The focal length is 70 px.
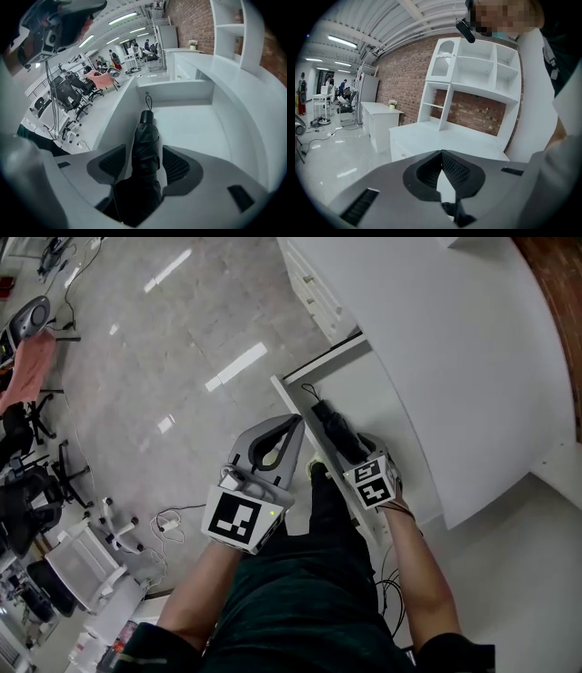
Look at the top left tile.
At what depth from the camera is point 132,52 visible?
2376mm

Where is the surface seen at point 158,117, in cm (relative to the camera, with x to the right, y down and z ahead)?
(5.0, 1.8, 21.0)

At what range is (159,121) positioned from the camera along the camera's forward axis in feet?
0.662

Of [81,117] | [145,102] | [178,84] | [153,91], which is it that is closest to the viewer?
[178,84]

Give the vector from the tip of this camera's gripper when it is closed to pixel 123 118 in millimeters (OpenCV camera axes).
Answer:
(-41, -38, 51)

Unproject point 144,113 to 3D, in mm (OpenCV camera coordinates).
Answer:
(3, 4, 181)

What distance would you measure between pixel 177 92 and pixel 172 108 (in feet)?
0.187

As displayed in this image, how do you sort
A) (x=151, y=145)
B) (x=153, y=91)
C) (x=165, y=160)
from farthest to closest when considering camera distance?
(x=153, y=91) → (x=151, y=145) → (x=165, y=160)

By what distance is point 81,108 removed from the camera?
4.786ft

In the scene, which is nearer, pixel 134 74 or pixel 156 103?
pixel 156 103

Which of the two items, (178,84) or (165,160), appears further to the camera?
(178,84)

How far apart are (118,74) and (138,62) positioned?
2362 mm

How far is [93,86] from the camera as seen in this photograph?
5.715 ft

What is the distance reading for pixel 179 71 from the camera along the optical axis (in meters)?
0.360

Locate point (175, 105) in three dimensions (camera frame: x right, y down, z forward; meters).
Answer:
(0.114, -0.026, 0.222)

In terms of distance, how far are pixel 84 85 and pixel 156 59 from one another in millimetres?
2461

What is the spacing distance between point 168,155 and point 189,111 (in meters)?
0.175

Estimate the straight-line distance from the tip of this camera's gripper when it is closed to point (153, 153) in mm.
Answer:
32

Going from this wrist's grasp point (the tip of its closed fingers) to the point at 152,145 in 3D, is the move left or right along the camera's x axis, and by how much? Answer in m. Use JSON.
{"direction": "right", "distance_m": 0.025}

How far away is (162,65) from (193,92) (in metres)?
2.770

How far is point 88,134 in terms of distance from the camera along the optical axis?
1.044m

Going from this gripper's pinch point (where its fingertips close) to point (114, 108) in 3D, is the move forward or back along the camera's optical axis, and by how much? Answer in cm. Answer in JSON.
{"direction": "forward", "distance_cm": 3.0}

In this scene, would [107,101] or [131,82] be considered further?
[107,101]

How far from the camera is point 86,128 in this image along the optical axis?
3.792 ft

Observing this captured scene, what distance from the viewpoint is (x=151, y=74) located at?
83.02 inches

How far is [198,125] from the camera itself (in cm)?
15.6

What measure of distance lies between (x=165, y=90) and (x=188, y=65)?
0.587ft
